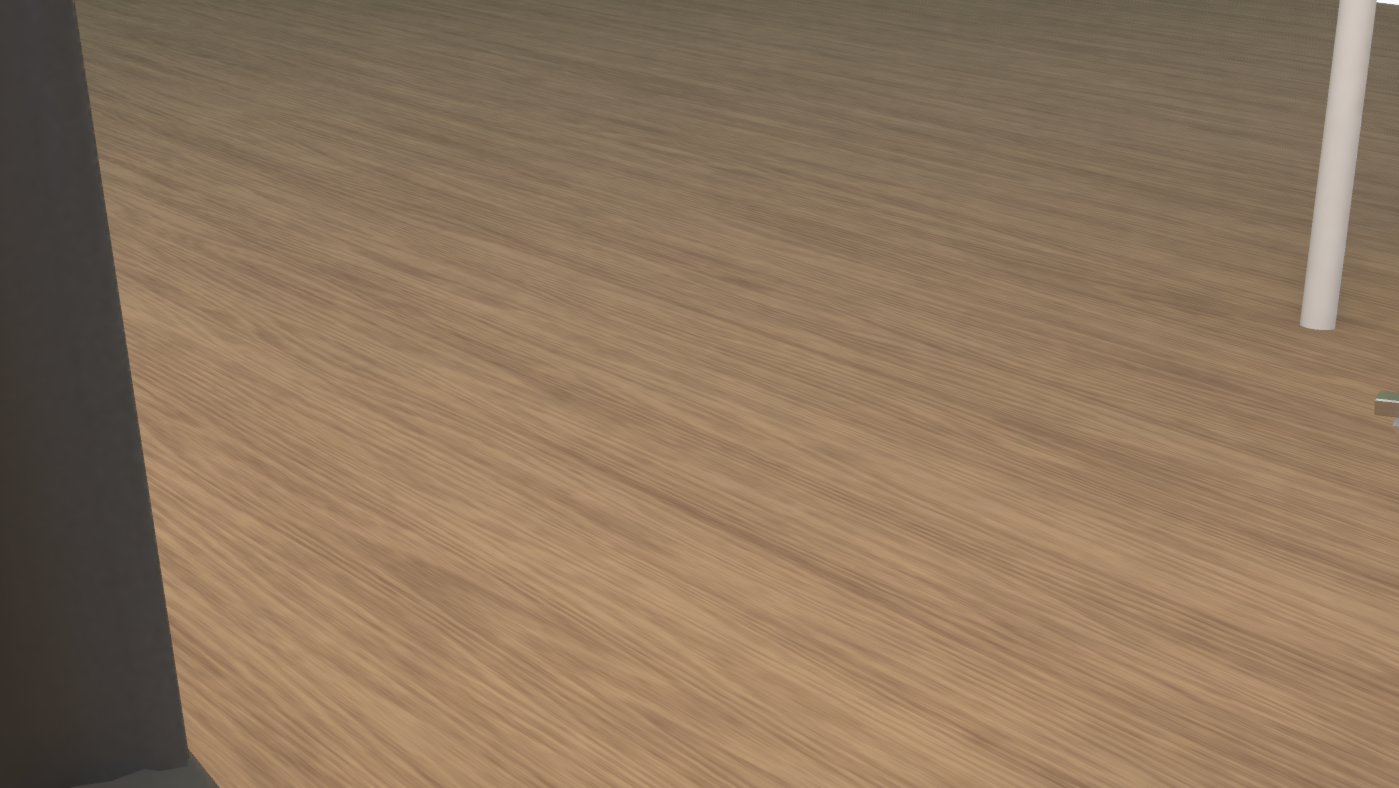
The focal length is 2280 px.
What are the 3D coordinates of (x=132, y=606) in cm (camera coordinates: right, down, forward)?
(-12.4, 4.6, 49.9)

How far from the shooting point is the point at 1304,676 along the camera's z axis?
108.8 cm

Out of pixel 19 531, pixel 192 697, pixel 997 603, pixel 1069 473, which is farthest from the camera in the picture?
pixel 1069 473

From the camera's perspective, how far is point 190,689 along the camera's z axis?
3.278 ft

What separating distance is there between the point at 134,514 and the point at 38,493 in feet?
0.087

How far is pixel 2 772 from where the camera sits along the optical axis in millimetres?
494

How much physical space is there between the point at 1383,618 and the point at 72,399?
0.856 meters

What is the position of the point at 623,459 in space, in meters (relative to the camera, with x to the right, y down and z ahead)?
(-0.046, 0.040, 1.380)

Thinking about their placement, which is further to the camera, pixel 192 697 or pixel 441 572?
pixel 441 572

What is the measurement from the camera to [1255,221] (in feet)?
7.669

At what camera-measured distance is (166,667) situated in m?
0.514

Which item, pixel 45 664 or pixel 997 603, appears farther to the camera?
pixel 997 603

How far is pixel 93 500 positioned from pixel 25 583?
0.87 inches

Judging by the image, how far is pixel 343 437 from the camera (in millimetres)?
1394

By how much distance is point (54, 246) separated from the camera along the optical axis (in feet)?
1.537

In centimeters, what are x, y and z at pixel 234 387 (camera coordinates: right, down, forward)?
(-30.5, -0.4, 149.3)

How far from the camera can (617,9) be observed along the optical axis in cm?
423.9

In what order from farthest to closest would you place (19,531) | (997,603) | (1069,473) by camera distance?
(1069,473) > (997,603) > (19,531)

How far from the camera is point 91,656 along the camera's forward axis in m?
0.492

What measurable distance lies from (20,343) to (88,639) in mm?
68

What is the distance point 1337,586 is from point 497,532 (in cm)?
45.2

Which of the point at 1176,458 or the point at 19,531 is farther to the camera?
the point at 1176,458

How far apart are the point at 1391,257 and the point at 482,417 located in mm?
1090
